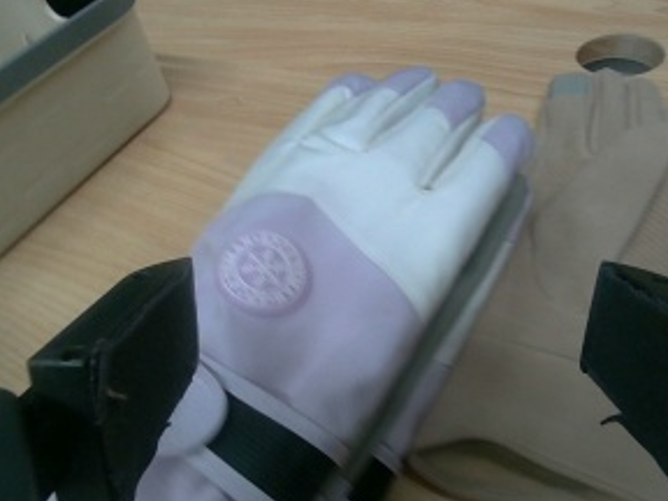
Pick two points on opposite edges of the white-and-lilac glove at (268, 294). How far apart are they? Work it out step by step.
True size ≈ 7.9 cm
Opposite edges: (193, 253), (403, 367)
Size in pixels = √((403 − 193)² + (367 − 253)²) = 239 px
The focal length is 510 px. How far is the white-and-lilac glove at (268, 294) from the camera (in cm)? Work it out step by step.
Distance = focal length × true size / size in pixels = 510 × 7.9 / 239 = 16.9 cm
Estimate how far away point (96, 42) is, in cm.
31.7
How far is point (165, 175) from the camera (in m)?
0.332
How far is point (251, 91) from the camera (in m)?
0.379
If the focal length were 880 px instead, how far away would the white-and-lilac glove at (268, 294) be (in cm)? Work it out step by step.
Distance = focal length × true size / size in pixels = 880 × 7.9 / 239 = 29.1 cm
